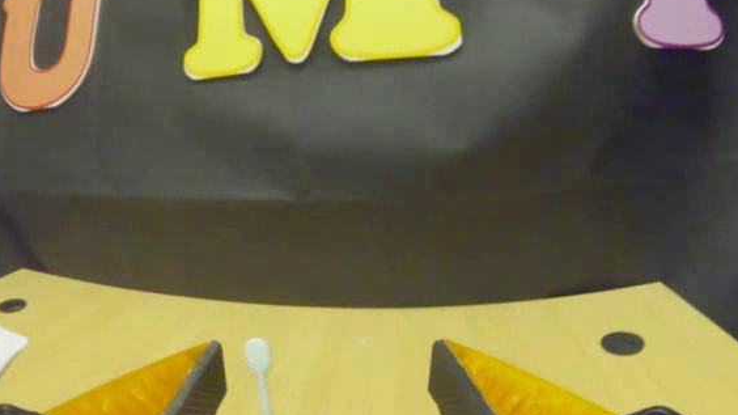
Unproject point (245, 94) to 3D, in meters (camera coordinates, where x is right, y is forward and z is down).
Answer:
(-0.153, 0.485, -0.158)

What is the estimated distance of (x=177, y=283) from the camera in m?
0.558

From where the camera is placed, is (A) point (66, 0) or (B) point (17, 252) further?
(B) point (17, 252)

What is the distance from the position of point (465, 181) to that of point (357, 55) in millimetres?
209

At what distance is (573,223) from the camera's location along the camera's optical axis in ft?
1.577

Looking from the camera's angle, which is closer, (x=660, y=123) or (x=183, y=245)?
(x=660, y=123)

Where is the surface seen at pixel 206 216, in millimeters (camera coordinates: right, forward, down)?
(-212, 517, 17)

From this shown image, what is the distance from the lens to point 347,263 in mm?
534

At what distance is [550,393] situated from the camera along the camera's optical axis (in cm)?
10.8

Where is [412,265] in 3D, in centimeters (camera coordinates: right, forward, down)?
(5.6, 52.6, 8.4)

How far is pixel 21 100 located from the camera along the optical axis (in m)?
0.505

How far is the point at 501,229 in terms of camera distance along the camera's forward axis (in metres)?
0.496

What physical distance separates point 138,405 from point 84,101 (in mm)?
589

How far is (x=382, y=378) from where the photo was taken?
1.256 feet

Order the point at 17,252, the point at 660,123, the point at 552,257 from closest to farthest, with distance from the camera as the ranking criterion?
1. the point at 660,123
2. the point at 552,257
3. the point at 17,252

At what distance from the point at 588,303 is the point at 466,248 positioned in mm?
192

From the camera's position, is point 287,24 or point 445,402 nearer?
point 445,402

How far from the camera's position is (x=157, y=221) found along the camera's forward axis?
0.523m

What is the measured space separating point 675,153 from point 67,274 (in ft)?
3.141

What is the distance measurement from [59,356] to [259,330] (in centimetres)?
25.8

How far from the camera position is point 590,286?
0.511m

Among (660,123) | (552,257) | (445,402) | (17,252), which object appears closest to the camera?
(445,402)

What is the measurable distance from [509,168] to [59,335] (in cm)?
61.4
